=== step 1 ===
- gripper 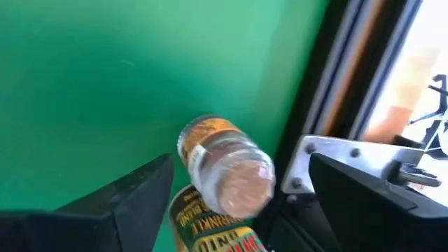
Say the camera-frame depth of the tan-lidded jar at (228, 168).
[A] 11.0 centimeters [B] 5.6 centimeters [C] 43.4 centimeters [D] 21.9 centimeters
A
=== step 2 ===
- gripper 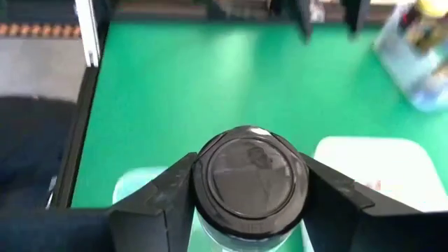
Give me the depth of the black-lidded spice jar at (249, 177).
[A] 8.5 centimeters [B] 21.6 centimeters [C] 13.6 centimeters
A
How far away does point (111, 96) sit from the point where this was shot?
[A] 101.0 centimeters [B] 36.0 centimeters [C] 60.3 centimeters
B
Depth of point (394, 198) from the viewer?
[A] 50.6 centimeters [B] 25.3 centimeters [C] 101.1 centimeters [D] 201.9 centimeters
B
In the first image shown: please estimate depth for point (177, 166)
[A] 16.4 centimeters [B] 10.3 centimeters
A
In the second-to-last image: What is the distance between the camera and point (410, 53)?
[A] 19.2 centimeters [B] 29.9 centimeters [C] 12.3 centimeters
A
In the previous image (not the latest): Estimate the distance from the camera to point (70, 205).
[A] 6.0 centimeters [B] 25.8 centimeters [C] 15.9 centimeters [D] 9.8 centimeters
A
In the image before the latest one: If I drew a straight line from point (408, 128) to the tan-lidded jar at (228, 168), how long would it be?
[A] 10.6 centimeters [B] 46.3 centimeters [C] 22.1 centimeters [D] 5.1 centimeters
C
